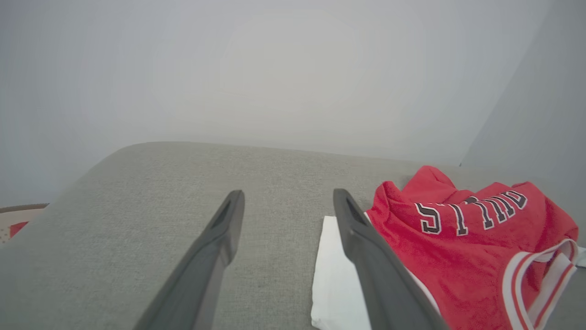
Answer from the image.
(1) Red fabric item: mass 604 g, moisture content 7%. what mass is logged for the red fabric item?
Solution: 604 g
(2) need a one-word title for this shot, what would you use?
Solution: Laundry
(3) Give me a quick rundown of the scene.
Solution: A gripper with two dark fingers is pointed at a broad grey surface with a plain pale wall behind it. Crumpled red and white fabric lies to the right, and a bit of something red with a pale rim shows at the left edge.
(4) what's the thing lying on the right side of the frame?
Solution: It's a crumpled red jersey-style garment with white trim and dark-outlined white lettering.
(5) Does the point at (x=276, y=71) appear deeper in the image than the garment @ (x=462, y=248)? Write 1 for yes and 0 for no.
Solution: 1
